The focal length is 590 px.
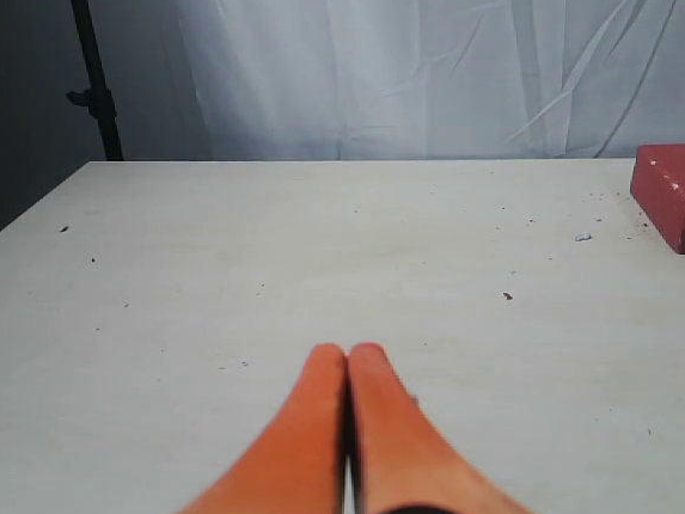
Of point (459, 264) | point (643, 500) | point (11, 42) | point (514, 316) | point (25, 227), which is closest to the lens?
point (643, 500)

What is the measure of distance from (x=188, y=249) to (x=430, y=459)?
48.8 centimetres

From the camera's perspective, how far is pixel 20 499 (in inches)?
12.67

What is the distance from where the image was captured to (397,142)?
2.313 ft

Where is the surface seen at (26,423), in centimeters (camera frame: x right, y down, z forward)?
(-19.3, 10.2, 36.8)

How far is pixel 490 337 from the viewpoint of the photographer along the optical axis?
1.349 ft

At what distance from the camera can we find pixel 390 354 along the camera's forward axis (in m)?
0.402

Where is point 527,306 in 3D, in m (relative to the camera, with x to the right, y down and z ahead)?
(0.137, 0.036, 0.439)

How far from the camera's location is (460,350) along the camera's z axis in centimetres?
40.1

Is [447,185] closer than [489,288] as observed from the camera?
No

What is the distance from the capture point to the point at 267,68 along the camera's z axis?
2.244 ft

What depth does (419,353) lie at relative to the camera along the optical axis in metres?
0.401

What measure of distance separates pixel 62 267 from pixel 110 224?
0.260 feet

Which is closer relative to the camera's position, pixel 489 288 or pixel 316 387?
pixel 316 387

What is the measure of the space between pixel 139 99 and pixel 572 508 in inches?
26.04

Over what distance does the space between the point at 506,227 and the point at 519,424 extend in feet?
0.773

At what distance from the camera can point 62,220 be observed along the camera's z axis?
0.605 meters

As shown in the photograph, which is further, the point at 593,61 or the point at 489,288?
the point at 593,61

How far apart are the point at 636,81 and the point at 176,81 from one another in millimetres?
528

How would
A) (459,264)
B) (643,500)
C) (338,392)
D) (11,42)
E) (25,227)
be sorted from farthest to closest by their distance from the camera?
1. (11,42)
2. (25,227)
3. (459,264)
4. (643,500)
5. (338,392)

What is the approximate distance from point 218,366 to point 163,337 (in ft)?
0.187

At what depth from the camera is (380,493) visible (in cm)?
6.9

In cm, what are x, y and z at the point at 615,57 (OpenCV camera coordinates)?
(28.9, -21.2, 62.4)
